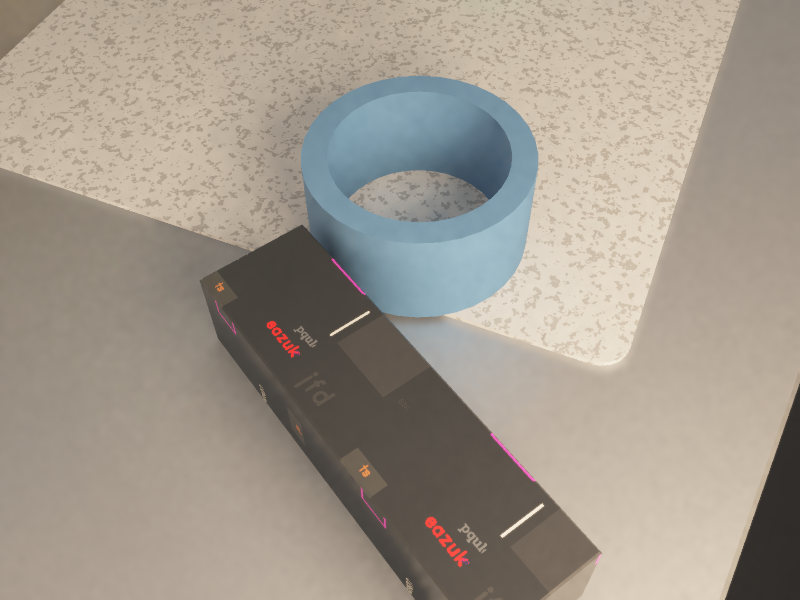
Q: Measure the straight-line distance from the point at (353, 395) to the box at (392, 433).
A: 2.0 cm
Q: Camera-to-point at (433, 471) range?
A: 28.4 cm
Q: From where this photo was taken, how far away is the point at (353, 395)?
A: 30.2 cm
